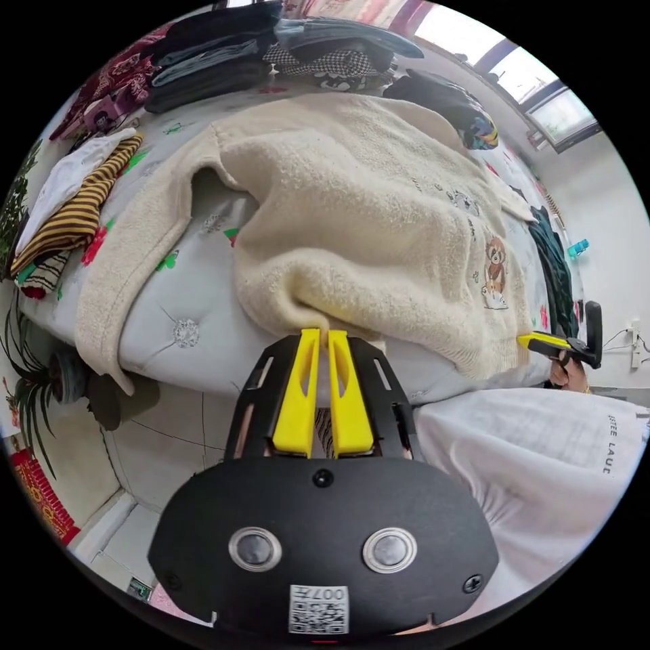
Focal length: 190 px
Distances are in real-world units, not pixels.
Question: From pixel [180, 298], how far is pixel [252, 428]?
Answer: 8 inches

Question: how far away is pixel [172, 296] from pixel [214, 370]
Answer: 4 inches

Question: Can you estimate how far pixel [168, 256] is from pixel [209, 183]?
Answer: 5 inches

Question: Please report the distance between the lens and pixel [209, 183].
Answer: 8 inches

Question: How far from the camera would you say pixel [172, 296] is?
Answer: 7 inches

